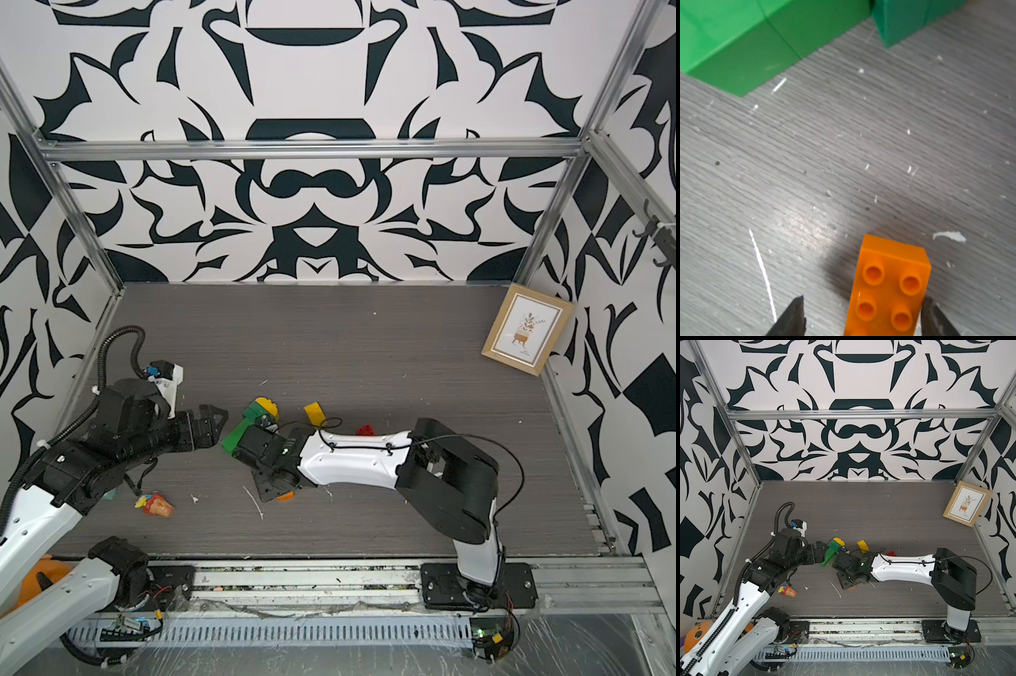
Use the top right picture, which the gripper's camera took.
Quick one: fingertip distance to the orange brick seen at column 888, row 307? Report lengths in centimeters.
1.8 centimeters
